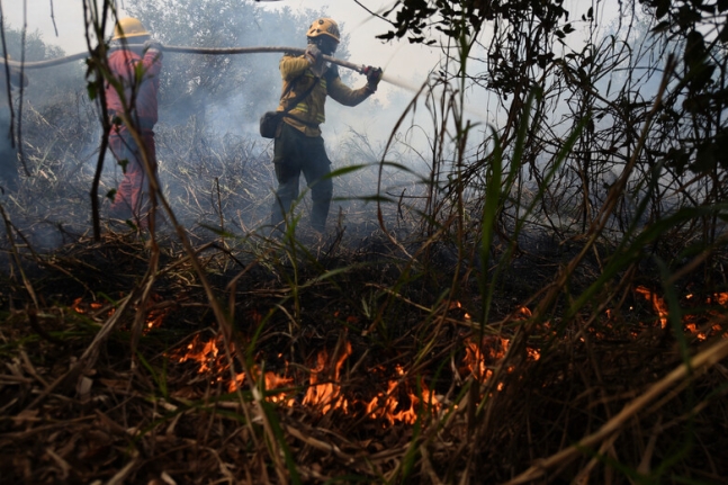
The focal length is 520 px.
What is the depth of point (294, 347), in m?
1.93
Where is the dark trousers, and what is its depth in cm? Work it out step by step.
Position in the image: (290, 171)
Endpoints: (293, 127), (314, 228)
Apparent size = sqrt((314 - 293)**2 + (228 - 127)**2) = 103 px
Physical size ~ 89.1 cm
Depth = focal length * physical size / apparent size = 520 * 89.1 / 103 = 449.8 cm
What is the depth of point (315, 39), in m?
4.77
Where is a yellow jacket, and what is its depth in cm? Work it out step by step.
Position in the image: (316, 97)
Endpoints: (284, 83), (358, 104)
Apparent size = sqrt((358 - 284)**2 + (104 - 83)**2) = 77 px
Physical size ~ 66.3 cm
Depth = focal length * physical size / apparent size = 520 * 66.3 / 77 = 447.7 cm
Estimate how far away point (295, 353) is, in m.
1.91
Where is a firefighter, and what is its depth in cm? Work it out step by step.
Position in the image: (307, 122)
Endpoints: (278, 227), (327, 18)
Apparent size = sqrt((327 - 278)**2 + (227 - 18)**2) = 215 px
Physical size ~ 185.6 cm
Depth = focal length * physical size / apparent size = 520 * 185.6 / 215 = 448.9 cm
